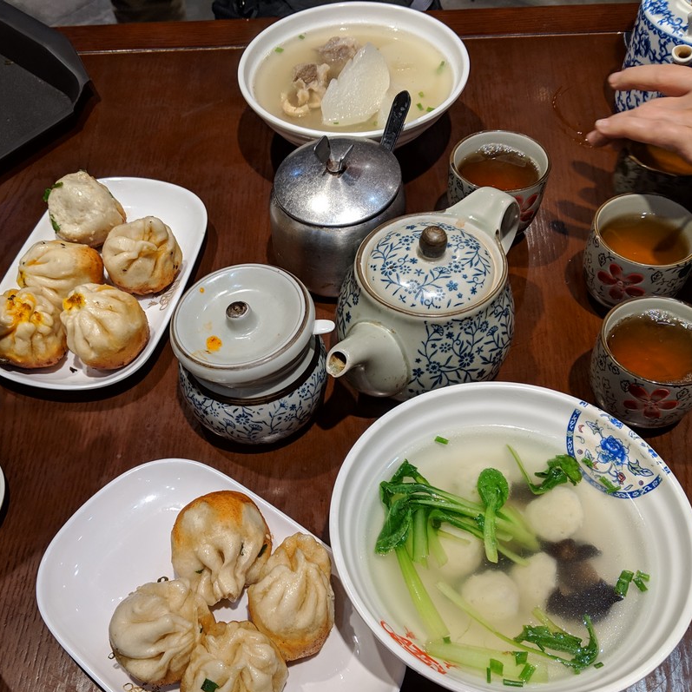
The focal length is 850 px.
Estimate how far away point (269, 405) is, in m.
0.488
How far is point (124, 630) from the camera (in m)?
0.432
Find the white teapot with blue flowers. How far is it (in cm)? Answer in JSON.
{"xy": [429, 300], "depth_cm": 45.4}
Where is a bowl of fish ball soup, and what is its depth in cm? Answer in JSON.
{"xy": [515, 546], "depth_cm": 44.8}
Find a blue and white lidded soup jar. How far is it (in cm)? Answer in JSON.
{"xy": [249, 352], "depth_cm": 47.0}
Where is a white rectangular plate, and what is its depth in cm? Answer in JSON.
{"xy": [154, 306], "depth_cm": 59.9}
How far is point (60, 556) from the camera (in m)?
0.478
